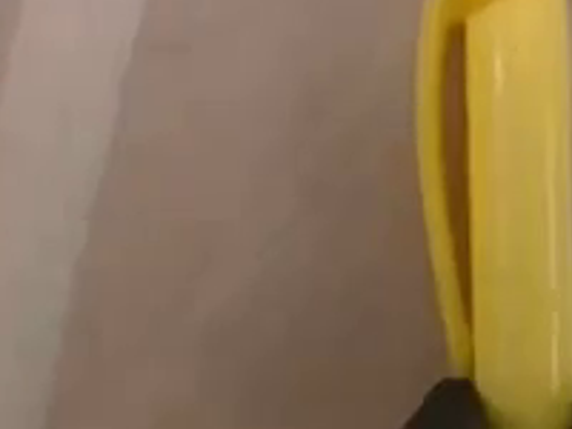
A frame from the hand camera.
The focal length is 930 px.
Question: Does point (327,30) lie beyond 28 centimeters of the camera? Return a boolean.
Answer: false

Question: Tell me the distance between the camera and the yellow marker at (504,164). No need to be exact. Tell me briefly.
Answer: It's about 10 centimeters away.

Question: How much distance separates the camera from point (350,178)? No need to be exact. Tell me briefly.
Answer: It's 11 centimeters away.

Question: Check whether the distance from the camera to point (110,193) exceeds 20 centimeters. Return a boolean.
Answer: false

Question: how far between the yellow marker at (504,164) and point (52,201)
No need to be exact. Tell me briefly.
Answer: Just about 5 centimeters.

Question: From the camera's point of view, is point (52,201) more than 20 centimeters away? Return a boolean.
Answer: false

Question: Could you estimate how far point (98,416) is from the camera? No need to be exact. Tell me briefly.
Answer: Looks like 12 centimeters.

